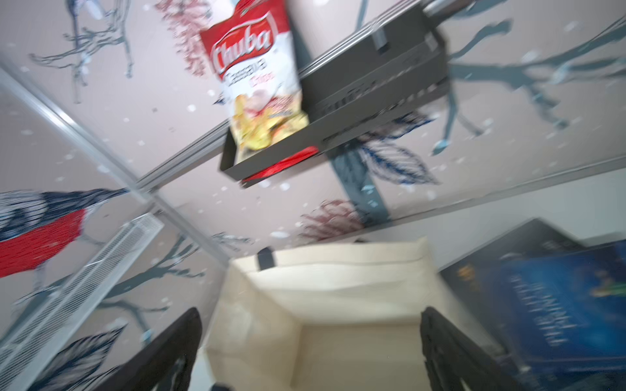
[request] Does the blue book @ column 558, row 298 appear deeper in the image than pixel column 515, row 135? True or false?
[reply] false
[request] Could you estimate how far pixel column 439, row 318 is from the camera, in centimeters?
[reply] It's roughly 8.5 centimeters from the lens.
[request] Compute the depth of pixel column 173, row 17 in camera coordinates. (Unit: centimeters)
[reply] 42.5 centimeters.
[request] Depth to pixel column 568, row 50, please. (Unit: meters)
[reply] It's roughly 0.364 meters from the lens.
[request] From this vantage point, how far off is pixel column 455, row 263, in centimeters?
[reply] The depth is 43.8 centimeters.
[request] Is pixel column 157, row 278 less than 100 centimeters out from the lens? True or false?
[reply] true
